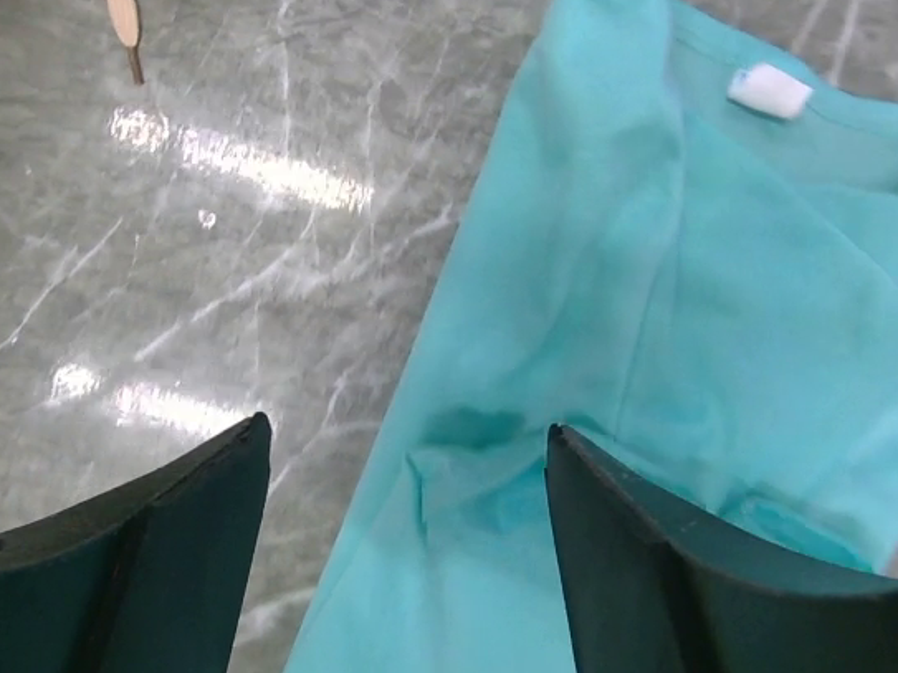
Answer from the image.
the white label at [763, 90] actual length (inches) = 1.2
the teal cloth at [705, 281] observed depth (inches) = 10.9
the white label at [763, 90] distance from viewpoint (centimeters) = 25.4
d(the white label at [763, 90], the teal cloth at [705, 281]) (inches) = 3.1
